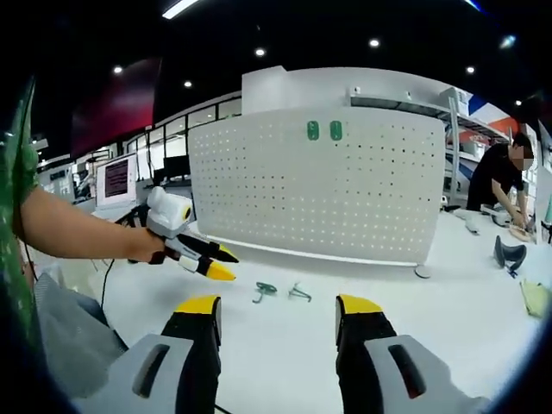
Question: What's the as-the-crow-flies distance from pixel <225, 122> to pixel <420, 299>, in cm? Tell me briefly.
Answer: Straight-line distance, pixel <225, 122> to pixel <420, 299>: 63.4 centimeters.

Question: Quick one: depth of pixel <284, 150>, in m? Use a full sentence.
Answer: Looking through the camera, pixel <284, 150> is about 0.410 meters away.

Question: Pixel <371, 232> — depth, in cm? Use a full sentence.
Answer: Pixel <371, 232> has a depth from the camera of 39.2 centimeters.

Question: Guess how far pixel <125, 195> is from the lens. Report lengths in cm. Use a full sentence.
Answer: Along the camera's viewing axis, pixel <125, 195> is 59.7 centimeters out.

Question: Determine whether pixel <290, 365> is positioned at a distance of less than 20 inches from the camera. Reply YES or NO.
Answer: YES

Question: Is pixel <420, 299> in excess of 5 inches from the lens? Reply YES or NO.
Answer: YES

